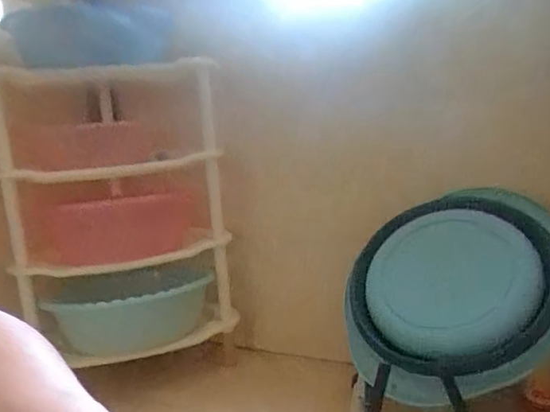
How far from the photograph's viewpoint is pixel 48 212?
3.407 feet

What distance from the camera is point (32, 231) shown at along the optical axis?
1.052m

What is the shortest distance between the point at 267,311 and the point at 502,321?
644mm

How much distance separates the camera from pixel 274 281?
1296 mm

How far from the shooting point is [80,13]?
1091 millimetres

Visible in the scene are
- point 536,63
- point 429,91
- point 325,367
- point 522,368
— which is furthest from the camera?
point 325,367

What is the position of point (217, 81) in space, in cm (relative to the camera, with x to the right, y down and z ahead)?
(-11.4, -24.7, 103.2)

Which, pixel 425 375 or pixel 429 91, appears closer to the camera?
pixel 425 375

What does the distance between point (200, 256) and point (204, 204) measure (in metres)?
0.117

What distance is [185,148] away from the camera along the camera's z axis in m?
1.335

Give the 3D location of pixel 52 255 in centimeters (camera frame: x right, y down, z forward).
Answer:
(-45.7, 10.3, 106.5)

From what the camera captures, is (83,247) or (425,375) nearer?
(425,375)

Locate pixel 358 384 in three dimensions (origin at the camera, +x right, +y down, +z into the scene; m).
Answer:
(0.168, 0.360, 1.049)

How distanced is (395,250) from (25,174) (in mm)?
739

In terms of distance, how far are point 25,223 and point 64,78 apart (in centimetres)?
30.4

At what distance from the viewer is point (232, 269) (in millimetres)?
1328

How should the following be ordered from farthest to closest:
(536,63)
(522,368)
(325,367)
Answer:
(325,367)
(536,63)
(522,368)

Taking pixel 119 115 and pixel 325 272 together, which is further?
pixel 325 272

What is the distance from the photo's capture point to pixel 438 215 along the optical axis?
37.84 inches

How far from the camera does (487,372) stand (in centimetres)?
76.5

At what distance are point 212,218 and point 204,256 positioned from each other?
8.7 centimetres

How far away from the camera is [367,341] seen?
2.838ft

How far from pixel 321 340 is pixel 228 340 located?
0.239 m
